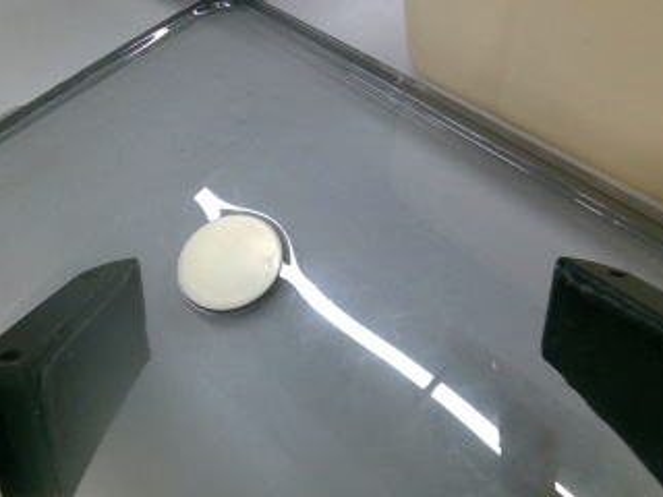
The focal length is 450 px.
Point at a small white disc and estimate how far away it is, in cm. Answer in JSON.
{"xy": [233, 251], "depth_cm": 14.9}
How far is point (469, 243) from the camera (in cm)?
14.2
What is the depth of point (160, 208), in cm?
17.3
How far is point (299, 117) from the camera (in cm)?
18.6
